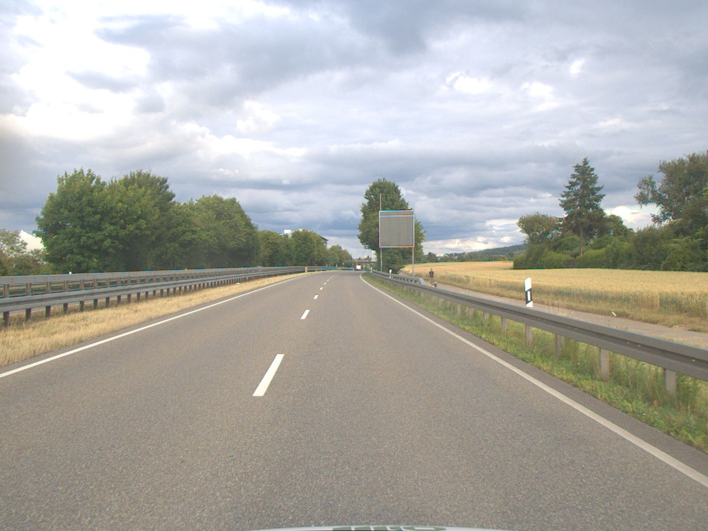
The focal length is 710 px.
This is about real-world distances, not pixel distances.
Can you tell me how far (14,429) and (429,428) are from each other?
3.77 m

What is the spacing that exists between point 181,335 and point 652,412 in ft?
32.5

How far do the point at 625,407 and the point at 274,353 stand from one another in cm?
615

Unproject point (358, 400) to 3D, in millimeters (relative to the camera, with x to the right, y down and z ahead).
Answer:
(49, 1430, 7964)

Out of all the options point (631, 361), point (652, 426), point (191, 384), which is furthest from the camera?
point (631, 361)

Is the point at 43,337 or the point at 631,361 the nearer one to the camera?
the point at 631,361

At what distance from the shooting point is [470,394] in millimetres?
8295

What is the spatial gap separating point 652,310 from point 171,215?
5803cm

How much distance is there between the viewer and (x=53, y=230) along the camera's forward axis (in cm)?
6322

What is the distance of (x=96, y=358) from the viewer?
11309mm

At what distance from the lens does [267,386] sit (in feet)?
28.6

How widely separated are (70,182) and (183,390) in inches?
2354

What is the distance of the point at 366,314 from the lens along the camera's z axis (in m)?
21.1

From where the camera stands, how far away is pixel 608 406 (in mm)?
7709

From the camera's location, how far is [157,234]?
2730 inches

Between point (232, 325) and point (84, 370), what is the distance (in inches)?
288

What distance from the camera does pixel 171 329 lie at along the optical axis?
16125 millimetres

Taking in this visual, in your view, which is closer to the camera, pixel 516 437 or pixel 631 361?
pixel 516 437

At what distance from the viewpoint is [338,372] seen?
33.0ft

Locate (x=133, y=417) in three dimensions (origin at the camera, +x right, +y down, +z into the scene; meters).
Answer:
(-2.17, 1.42, 7.04)

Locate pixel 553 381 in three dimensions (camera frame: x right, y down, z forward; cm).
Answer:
(261, 145, 938)

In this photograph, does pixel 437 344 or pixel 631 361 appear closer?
pixel 631 361

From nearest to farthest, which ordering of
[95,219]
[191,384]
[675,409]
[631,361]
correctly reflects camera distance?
[675,409] < [191,384] < [631,361] < [95,219]
